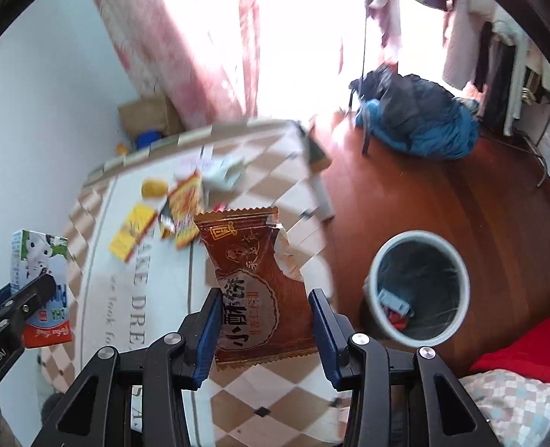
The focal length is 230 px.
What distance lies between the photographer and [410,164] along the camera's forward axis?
882mm

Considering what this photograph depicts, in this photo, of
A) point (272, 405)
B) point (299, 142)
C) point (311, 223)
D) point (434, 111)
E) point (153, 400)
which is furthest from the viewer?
point (434, 111)

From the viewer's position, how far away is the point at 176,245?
1.023 feet

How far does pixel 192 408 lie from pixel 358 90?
3.864ft

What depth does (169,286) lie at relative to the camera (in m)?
0.28

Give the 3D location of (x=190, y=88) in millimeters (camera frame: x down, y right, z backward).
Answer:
(-545, -330, -775)

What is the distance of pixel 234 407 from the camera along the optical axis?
193 mm

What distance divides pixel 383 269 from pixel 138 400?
0.56m

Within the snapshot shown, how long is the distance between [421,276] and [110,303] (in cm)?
67.0

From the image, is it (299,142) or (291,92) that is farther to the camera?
(291,92)

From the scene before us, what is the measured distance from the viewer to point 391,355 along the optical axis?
7.0 cm

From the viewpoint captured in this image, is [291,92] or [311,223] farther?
[291,92]

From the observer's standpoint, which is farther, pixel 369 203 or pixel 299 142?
pixel 369 203

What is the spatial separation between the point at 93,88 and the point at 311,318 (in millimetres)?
1270

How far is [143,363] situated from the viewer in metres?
0.06

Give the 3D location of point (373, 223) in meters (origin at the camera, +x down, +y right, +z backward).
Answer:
(-0.003, 0.342, -0.764)

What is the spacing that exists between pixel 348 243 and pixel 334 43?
0.83 metres

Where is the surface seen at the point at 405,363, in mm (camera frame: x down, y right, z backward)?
(51, 49, -64)

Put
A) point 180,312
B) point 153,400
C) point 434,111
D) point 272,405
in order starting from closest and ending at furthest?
point 153,400 → point 272,405 → point 180,312 → point 434,111

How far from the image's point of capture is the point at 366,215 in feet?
2.57

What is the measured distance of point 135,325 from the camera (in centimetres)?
25.4

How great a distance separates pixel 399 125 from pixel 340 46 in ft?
1.39

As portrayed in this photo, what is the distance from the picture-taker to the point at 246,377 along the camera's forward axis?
0.692 ft
